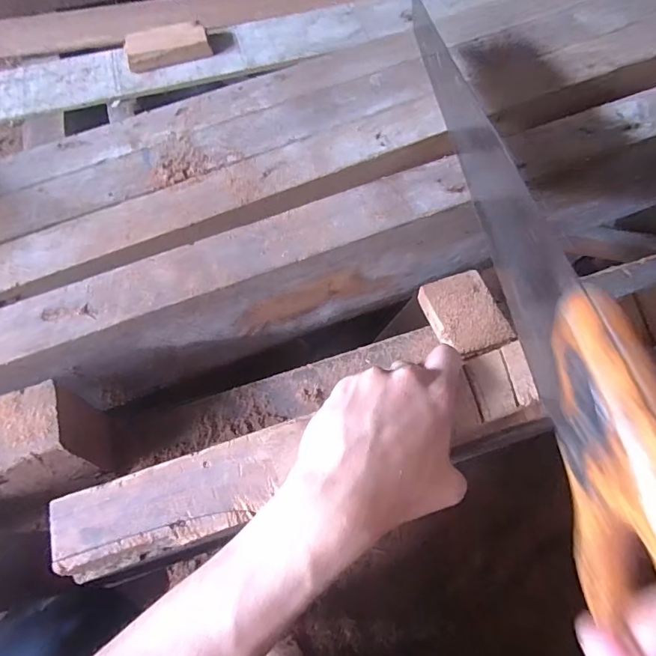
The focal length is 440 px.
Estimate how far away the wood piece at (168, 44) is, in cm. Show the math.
Edges: (126, 55), (207, 36)
Actual size ≈ 12.9 cm
Apparent size = √((207 − 126)² + (55 − 36)²) = 83 px
Depth = focal length × actual size ÷ apparent size = 440 × 12.9 ÷ 83 = 68.4 cm
